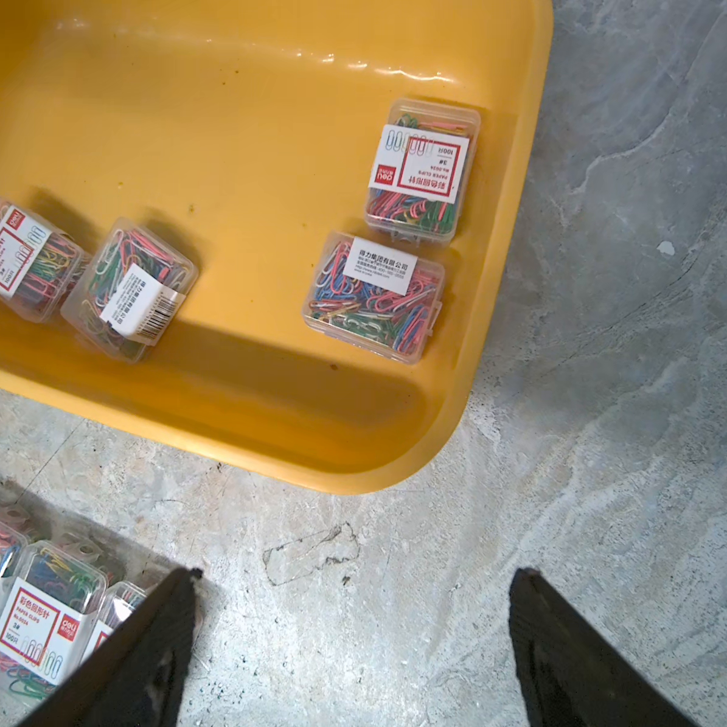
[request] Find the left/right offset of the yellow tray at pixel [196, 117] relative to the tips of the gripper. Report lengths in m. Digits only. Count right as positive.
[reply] -0.103
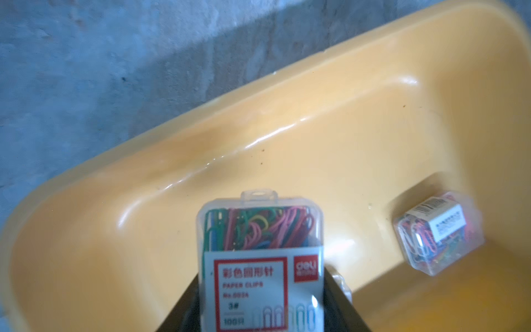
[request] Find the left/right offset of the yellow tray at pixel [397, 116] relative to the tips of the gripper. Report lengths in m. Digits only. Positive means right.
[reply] 0.135
